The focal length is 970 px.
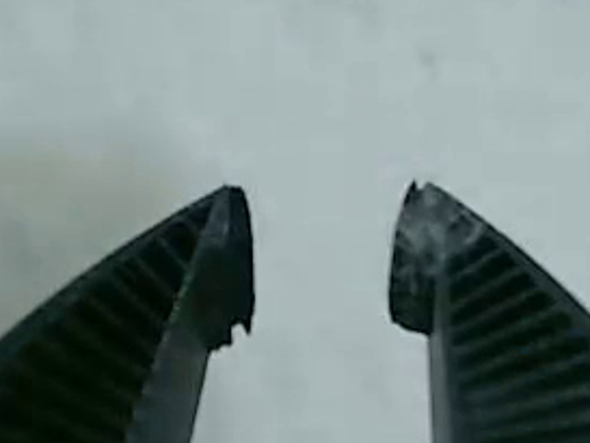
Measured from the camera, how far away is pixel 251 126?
0.178 m

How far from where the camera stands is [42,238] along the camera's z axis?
0.166m

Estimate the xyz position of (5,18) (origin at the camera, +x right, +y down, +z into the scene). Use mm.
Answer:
(-50, -35, 169)

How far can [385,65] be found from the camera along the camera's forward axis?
0.187 m

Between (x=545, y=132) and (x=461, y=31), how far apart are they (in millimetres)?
27

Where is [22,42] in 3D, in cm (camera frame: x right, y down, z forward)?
(-4.7, -3.1, 17.0)

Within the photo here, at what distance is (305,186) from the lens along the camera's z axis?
0.182m

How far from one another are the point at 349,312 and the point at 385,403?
0.018 metres

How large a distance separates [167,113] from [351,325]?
51mm

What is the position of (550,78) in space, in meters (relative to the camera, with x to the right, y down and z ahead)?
(0.052, -0.029, 0.194)

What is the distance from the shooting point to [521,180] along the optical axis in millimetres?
194

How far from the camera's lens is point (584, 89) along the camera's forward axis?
197mm

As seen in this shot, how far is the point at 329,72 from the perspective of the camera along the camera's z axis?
183mm

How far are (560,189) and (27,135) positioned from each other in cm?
10.4

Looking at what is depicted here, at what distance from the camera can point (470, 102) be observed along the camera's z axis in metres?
0.191

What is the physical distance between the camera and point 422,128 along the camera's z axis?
7.48 inches

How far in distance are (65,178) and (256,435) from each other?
0.183ft

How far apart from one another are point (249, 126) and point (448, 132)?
0.134ft
